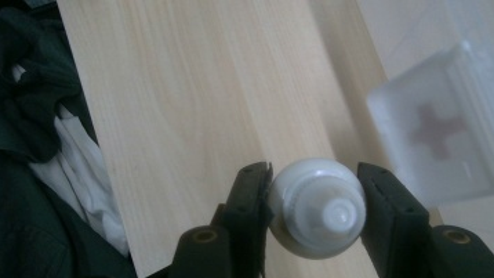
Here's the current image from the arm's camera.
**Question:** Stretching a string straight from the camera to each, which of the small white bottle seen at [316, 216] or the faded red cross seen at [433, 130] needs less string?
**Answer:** The small white bottle

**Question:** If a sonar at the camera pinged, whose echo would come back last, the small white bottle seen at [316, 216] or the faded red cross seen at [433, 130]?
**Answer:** The faded red cross

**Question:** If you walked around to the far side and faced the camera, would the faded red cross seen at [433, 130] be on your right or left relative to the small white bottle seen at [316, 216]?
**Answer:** Left

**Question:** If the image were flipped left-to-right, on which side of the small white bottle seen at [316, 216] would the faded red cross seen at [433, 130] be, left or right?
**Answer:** Left

